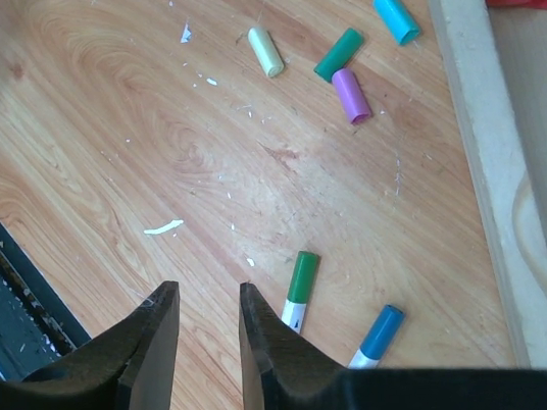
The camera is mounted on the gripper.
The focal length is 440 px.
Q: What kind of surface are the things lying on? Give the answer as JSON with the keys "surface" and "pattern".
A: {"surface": "tabletop", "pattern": "wood grain"}
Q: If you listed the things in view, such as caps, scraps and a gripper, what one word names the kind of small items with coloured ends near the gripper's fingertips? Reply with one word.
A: Markers
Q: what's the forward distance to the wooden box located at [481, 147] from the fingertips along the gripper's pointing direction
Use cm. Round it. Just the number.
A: 7
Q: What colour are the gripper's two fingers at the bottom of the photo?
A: Dark grey or black
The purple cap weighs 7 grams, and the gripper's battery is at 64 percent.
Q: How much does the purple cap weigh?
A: The purple cap weighs 7 grams.
